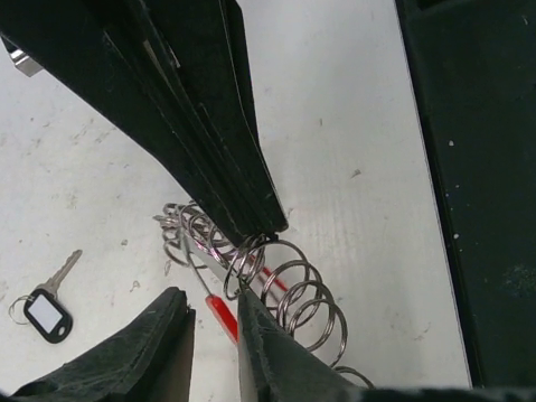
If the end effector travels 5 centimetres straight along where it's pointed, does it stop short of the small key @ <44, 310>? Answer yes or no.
yes

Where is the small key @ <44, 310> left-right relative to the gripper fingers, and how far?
11.8 centimetres to the left

